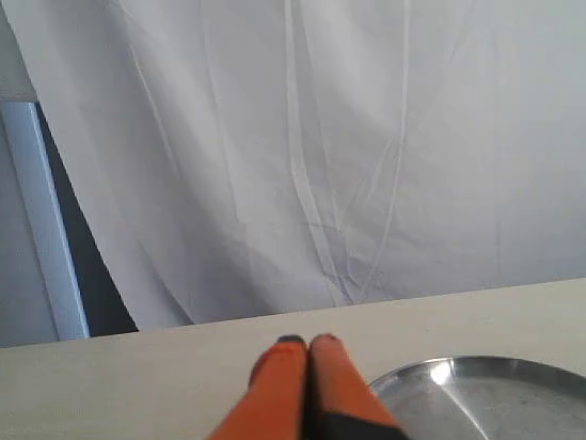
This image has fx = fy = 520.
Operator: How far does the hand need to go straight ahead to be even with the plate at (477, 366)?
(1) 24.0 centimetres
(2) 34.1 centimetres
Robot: 2
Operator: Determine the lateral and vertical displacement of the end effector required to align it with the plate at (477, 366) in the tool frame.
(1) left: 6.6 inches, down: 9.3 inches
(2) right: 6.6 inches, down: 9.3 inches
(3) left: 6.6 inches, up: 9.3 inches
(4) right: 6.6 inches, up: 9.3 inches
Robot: 2
